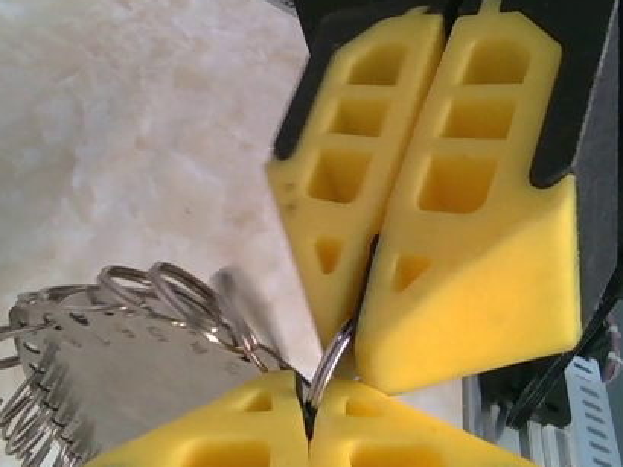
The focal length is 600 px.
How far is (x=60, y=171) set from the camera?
1.149 feet

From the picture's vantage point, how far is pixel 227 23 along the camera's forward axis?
51.6 centimetres

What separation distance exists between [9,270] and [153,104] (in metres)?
0.16

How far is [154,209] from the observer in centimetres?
36.7

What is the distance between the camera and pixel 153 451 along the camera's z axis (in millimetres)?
70

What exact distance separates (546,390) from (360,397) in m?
0.38

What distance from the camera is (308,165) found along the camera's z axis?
0.10 metres

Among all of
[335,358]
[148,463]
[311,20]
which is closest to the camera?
[148,463]

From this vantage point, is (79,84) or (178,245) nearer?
(178,245)

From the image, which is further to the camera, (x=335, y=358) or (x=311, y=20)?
(x=311, y=20)

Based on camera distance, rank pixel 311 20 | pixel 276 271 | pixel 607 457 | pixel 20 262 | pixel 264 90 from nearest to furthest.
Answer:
pixel 311 20 < pixel 20 262 < pixel 276 271 < pixel 607 457 < pixel 264 90

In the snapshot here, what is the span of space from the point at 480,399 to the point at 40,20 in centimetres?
40.0

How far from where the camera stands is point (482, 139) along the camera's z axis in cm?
9.1

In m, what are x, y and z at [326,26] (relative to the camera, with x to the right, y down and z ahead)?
(0.003, -0.041, 0.116)

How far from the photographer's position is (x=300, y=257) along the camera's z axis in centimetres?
9.7

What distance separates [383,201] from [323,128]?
0.02 metres

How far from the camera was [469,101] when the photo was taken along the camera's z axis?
0.09 m

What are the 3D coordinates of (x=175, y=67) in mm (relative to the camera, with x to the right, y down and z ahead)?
(-104, -127, 451)

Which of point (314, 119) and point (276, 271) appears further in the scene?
point (276, 271)

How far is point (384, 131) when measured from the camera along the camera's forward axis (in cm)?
9.9

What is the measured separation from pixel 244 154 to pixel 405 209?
1.152 feet

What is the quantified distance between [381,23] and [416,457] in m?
0.08

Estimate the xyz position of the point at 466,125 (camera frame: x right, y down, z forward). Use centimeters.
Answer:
(2.5, -1.7, 9.6)
